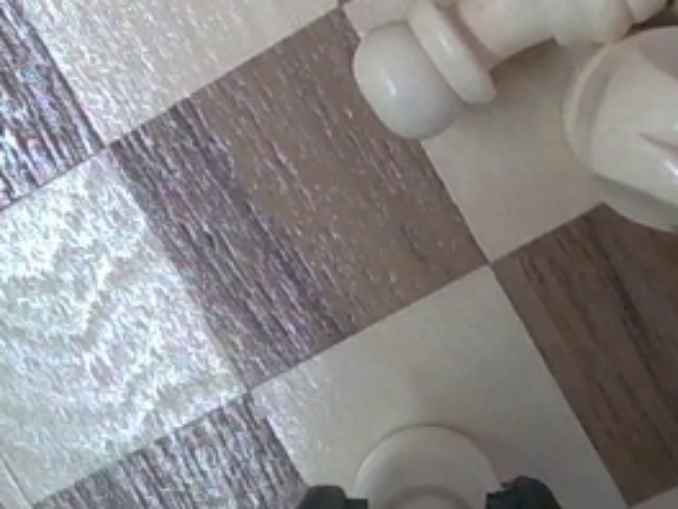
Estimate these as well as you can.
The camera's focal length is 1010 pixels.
pixel [450, 494] or pixel [638, 176] in front: pixel [638, 176]
pixel [466, 250] distance from viewpoint: 10 cm
pixel [669, 335] depth estimate: 10 cm
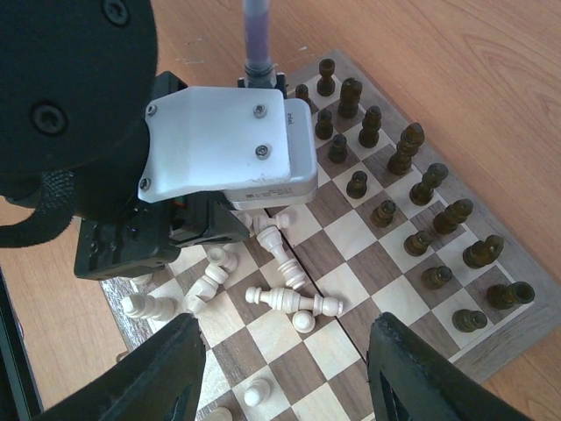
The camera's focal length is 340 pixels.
pixel [228, 188] or pixel [269, 333] in front: pixel [228, 188]
pixel [391, 352] distance from viewpoint: 8 cm
pixel [335, 160] depth estimate: 28 cm
